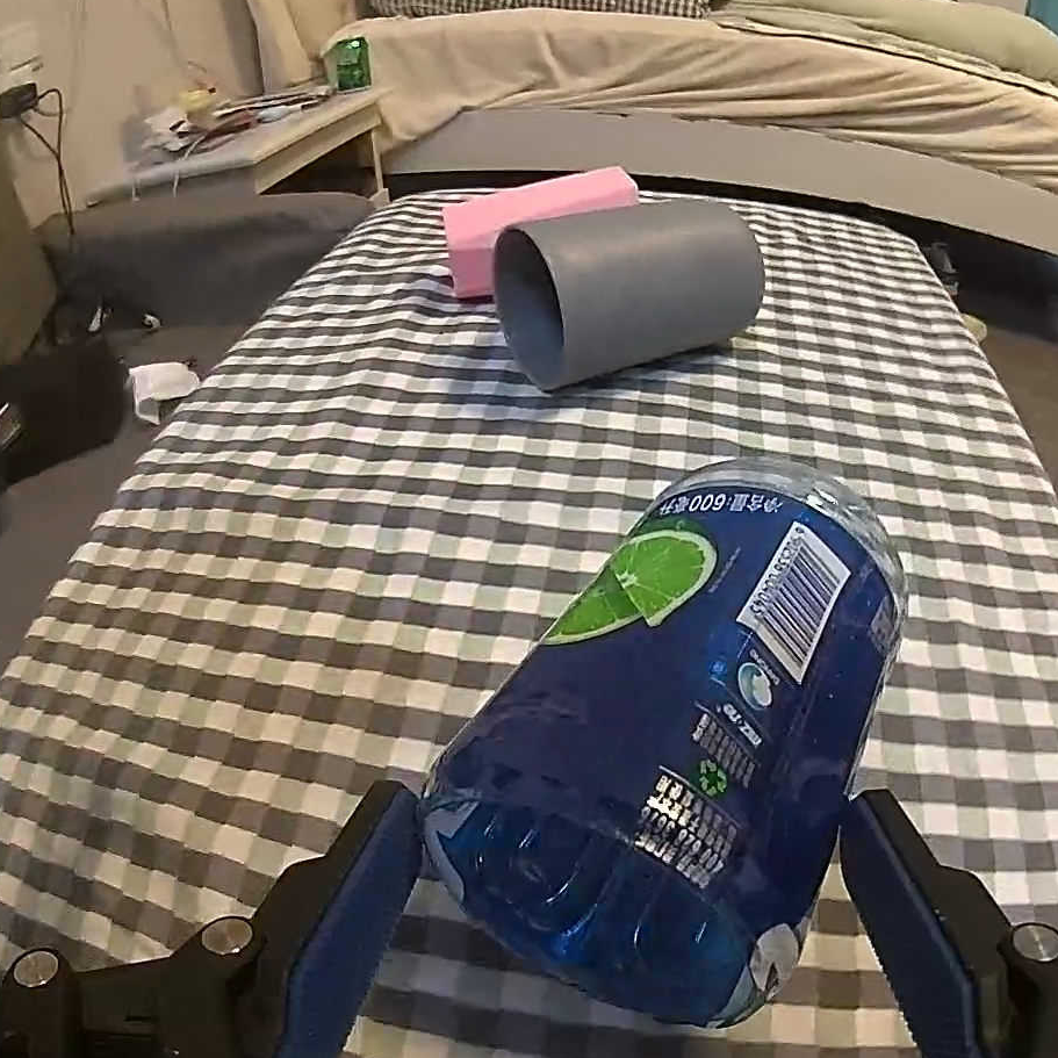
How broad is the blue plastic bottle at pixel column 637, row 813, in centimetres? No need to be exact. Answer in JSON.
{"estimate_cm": 6}
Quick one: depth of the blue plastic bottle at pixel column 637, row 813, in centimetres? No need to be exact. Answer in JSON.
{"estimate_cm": 9}
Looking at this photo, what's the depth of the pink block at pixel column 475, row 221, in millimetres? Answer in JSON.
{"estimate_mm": 305}
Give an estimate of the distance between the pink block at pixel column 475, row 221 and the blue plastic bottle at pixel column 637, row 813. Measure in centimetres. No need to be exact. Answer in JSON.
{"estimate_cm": 31}
